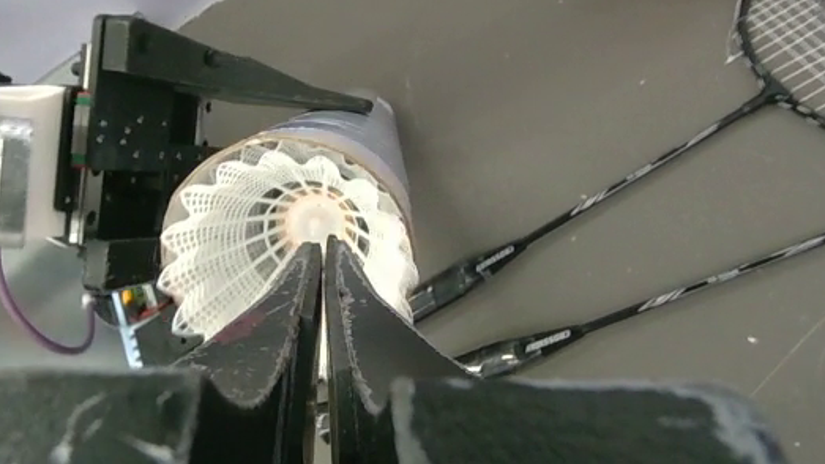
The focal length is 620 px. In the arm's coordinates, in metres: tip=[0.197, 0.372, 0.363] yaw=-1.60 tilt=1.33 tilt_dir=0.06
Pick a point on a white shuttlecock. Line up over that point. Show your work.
White shuttlecock: at (267, 196)
Going straight down, the gripper lands at: (492, 389)
Offset right in the picture ~ -0.022 m
Offset up in the picture ~ 0.022 m
Picture right, in the arm's axes = (cos(yaw), sin(yaw)) = (cos(-1.60), sin(-1.60)) = (-0.029, -1.000)
Picture up, in the arm's axes = (-sin(yaw), cos(yaw)) = (1.000, -0.029)
Move = offset right * picture right + offset up * picture up = -0.022 * (-0.029, -1.000) + 0.022 * (1.000, -0.029) = (0.023, 0.021) m
New position = tip + move = (0.197, 0.372) + (0.023, 0.021) = (0.220, 0.393) m
Length of the move = sqrt(0.023**2 + 0.021**2) = 0.031 m
Already lined up (within 0.02 m)? 0.031 >= 0.02, so no
